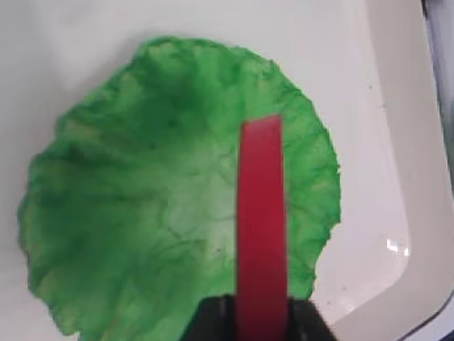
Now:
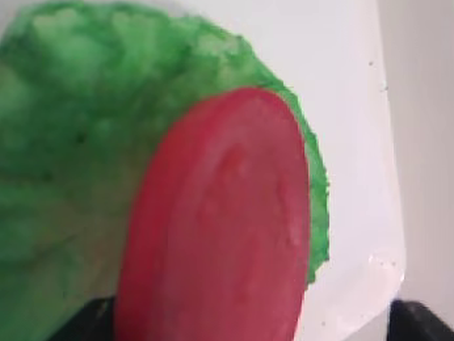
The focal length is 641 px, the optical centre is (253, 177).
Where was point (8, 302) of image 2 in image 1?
[127, 227]
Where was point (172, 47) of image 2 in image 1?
[228, 67]
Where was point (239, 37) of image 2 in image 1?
[271, 61]
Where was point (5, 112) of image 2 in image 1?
[130, 103]
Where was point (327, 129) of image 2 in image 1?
[339, 133]
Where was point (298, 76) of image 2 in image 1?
[315, 94]
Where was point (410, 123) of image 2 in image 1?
[403, 131]
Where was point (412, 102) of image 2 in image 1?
[403, 114]
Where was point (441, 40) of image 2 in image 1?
[418, 65]
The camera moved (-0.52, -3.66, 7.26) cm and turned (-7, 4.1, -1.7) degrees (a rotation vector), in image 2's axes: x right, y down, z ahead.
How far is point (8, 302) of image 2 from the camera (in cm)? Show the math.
In image 1: (127, 227)
Lens distortion: small
Corrected for the turn = (127, 227) rotated by (7, -4.1, 1.7) degrees = (79, 144)
Parallax in y = 144 − 302 = -158 px
Pixels from centre = 144 − 177 = -33 px
Depth = (focal length × move down − pixels from centre × move ahead) ÷ parallax = (641 × (-3.66) − (-33) × 7.26) ÷ (-158) = (-2346.06 − (-239.58)) ÷ (-158) = -2106.48 ÷ (-158) = 13.3 cm
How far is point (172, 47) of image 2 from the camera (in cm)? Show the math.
In image 1: (228, 67)
Lens distortion: small
Corrected for the turn = (228, 67) rotated by (7, -4.1, 1.7) degrees = (185, -18)
Parallax in y = -18 − 47 = -65 px
Pixels from centre = -18 − 177 = -195 px
Depth = (focal length × move down − pixels from centre × move ahead) ÷ parallax = (641 × (-3.66) − (-195) × 7.26) ÷ (-65) = (-2346.06 − (-1415.7)) ÷ (-65) = -930.36 ÷ (-65) = 14.3 cm
